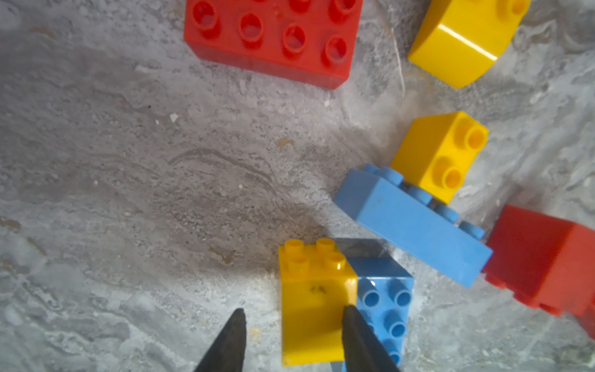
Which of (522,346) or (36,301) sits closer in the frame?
(36,301)

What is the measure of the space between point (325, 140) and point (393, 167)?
37mm

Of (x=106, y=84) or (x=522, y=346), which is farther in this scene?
(x=522, y=346)

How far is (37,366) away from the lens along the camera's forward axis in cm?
11.5

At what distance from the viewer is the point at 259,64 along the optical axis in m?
0.093

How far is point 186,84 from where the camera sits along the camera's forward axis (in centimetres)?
10.2

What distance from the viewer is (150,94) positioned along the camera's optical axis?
101 mm

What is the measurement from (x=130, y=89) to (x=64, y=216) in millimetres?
64

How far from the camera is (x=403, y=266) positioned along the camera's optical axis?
0.437 feet

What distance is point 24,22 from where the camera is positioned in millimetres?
91

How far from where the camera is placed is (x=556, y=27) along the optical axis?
0.121 meters

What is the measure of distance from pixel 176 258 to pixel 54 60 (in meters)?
0.095

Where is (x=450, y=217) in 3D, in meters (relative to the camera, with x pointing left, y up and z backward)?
(-0.066, -0.013, -0.099)

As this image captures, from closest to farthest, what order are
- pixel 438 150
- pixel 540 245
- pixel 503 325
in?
pixel 438 150 → pixel 540 245 → pixel 503 325

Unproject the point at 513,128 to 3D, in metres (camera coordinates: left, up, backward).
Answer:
(-0.118, 0.029, -0.127)

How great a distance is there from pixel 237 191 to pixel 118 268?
0.070 metres

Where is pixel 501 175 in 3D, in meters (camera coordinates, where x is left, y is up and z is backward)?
(-0.116, 0.005, -0.131)

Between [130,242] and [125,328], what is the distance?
46 mm

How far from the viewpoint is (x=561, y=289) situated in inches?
4.34

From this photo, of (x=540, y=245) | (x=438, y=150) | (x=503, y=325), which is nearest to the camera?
(x=438, y=150)

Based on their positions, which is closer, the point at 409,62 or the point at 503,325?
the point at 409,62

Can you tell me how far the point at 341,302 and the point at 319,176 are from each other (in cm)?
5.5

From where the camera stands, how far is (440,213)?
10.1cm
